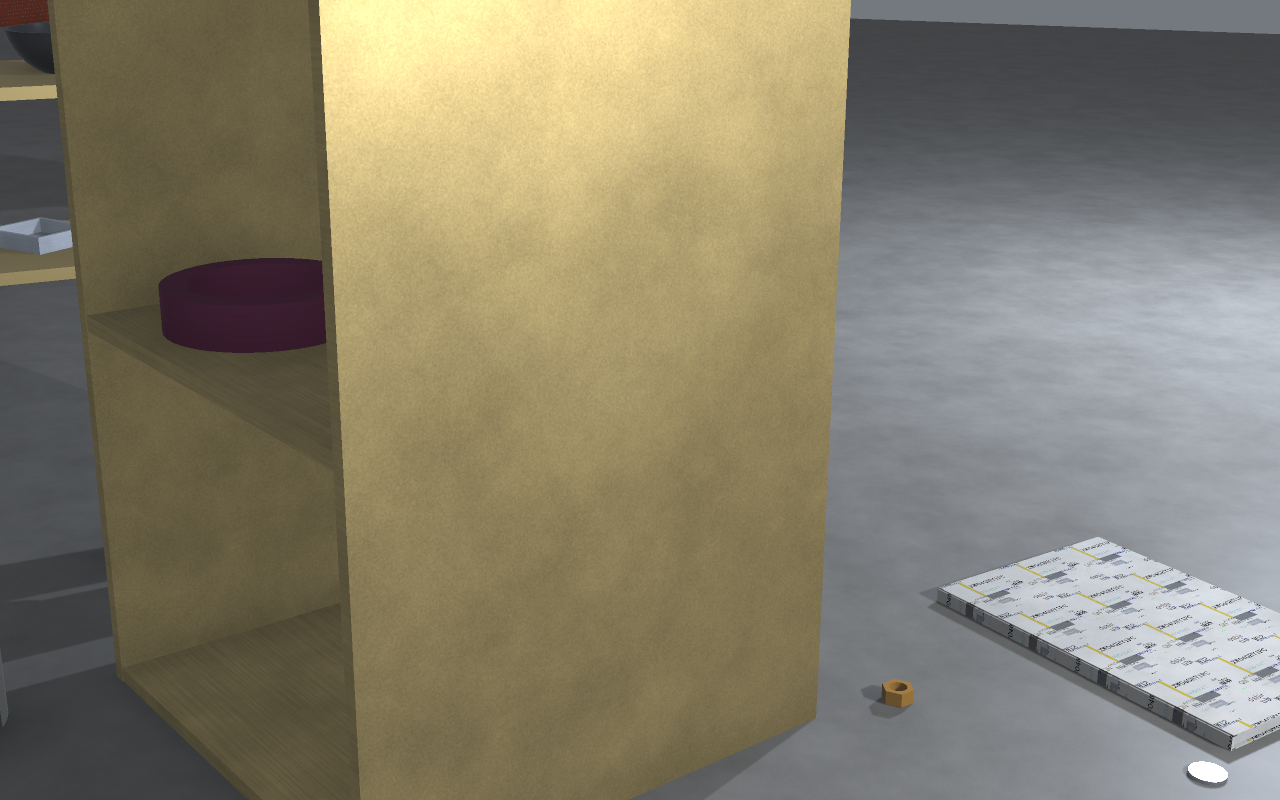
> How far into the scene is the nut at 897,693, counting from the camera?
35.5 inches
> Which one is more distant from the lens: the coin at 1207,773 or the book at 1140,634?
The book
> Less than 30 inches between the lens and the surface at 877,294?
No
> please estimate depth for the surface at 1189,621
39.0 inches
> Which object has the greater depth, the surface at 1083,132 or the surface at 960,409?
The surface at 1083,132
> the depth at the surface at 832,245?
31.7 inches
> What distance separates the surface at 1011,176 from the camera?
97.6 inches
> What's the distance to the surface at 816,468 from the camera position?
33.1 inches
